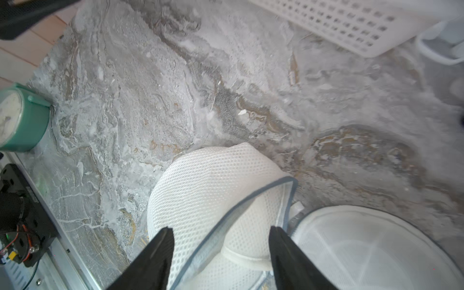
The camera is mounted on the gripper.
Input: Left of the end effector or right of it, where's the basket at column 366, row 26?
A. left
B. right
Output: B
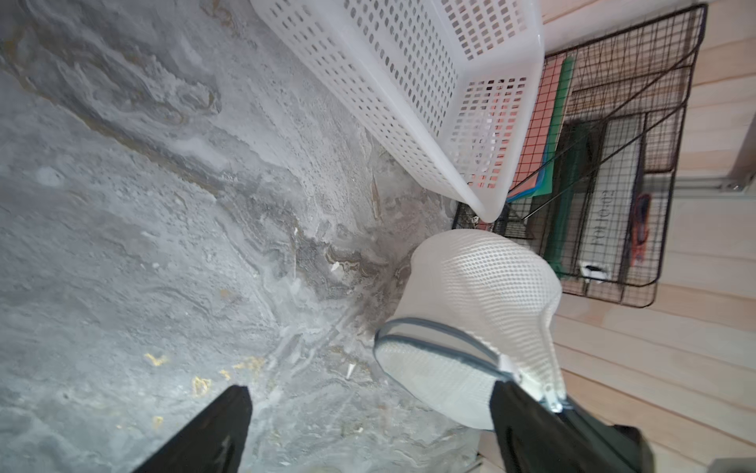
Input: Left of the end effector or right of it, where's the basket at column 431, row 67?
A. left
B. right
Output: B
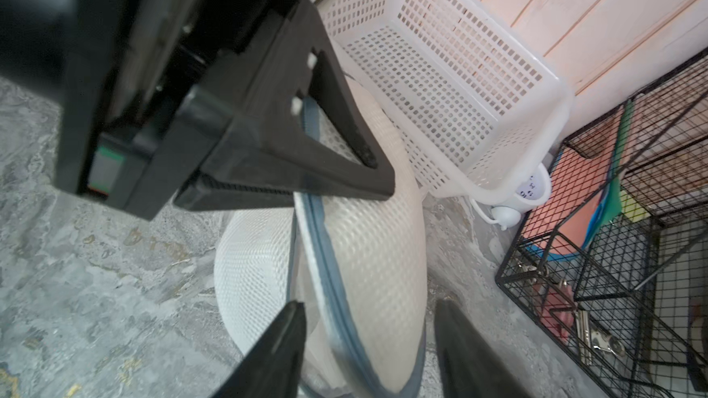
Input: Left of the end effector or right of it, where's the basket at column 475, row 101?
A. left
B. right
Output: B
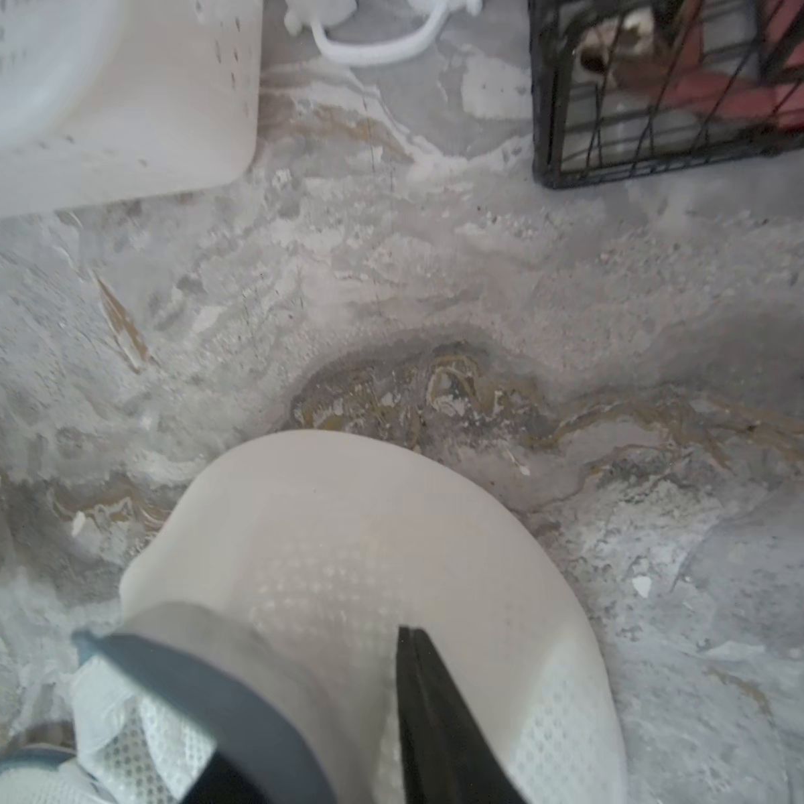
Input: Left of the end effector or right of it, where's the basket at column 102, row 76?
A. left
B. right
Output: A
